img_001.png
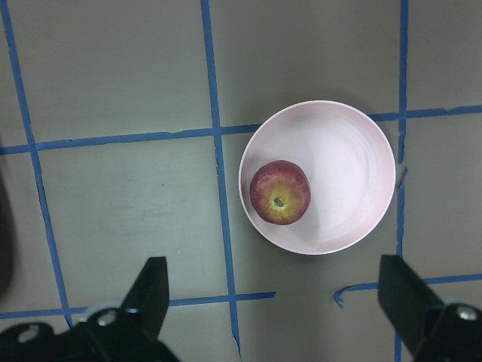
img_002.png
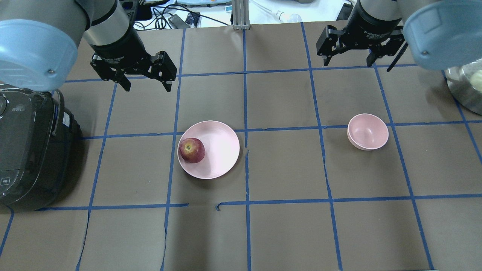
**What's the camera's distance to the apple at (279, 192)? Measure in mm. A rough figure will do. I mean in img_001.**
394

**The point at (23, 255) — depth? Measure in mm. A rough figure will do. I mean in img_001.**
483

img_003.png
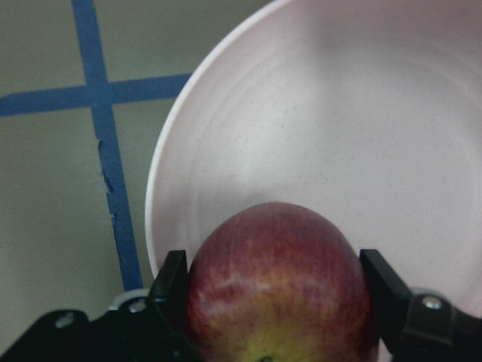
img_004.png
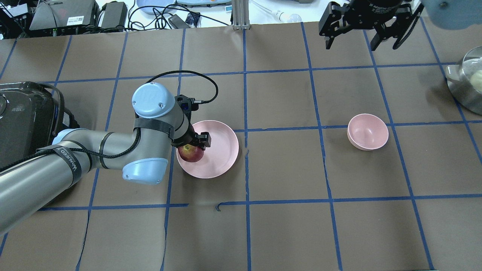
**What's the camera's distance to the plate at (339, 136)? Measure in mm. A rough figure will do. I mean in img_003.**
165

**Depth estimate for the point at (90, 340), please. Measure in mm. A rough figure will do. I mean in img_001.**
94

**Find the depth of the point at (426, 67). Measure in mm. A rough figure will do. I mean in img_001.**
439

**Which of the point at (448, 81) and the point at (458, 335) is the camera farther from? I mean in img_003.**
point at (448, 81)

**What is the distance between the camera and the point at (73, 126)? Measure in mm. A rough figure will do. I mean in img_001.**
447

